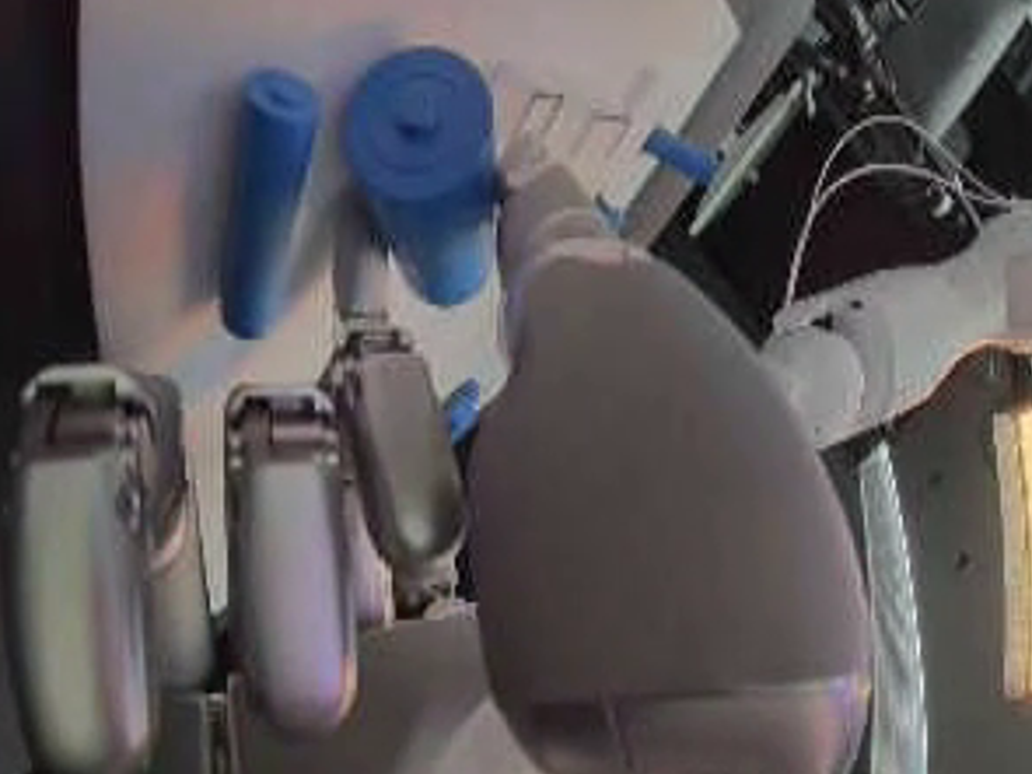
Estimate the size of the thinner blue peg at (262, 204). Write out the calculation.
True size ≈ 4.9 cm
Opposite edges: (236, 338), (289, 73)
Size in the image = √((289 - 236)² + (338 - 73)²) = 270 px
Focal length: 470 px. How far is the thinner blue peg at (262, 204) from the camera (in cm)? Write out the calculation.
Distance = focal length × true size / size in the image = 470 × 4.9 / 270 = 8.5 cm
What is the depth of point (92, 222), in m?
0.072
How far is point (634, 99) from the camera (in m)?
0.227
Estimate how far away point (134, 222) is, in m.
0.080
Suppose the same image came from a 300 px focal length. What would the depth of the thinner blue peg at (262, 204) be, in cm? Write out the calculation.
Distance = focal length × true size / size in the image = 300 × 4.9 / 270 = 5.4 cm
